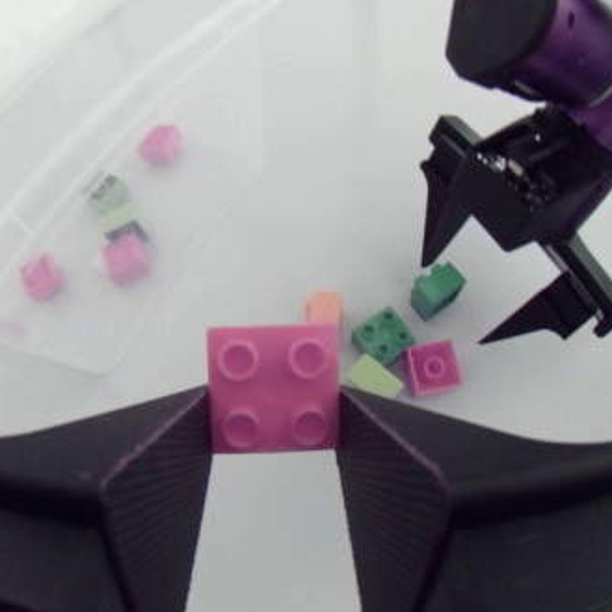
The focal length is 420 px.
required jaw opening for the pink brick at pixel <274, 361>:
31 mm
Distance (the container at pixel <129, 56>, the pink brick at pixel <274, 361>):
353 mm
